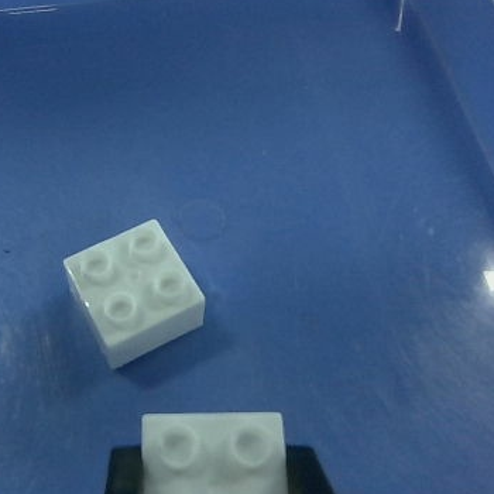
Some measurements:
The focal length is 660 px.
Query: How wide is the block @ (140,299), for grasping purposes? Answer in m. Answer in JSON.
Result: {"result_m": 0.032}
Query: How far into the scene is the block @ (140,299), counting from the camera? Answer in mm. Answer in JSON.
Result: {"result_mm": 190}
